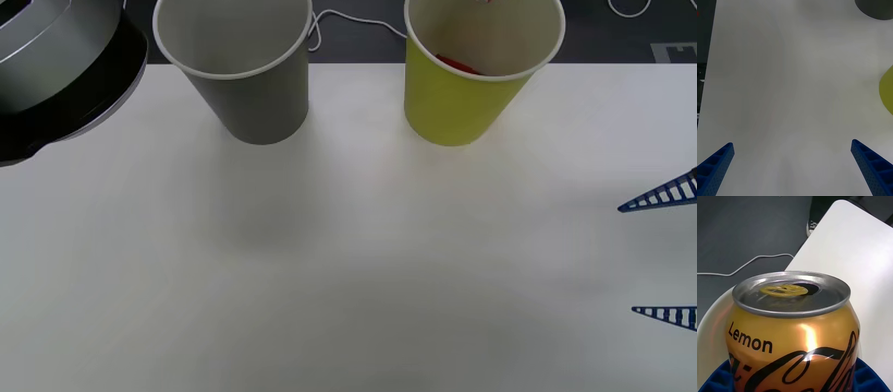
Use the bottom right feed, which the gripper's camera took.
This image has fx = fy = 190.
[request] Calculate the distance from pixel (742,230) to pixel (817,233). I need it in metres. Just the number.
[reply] 1.038
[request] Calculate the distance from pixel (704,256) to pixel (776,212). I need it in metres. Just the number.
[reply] 0.672
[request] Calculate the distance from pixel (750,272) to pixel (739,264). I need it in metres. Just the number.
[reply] 0.099
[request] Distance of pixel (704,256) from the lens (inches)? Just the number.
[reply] 53.1
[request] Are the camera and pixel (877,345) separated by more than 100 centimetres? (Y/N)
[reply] N
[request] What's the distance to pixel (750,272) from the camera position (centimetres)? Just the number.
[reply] 135.7
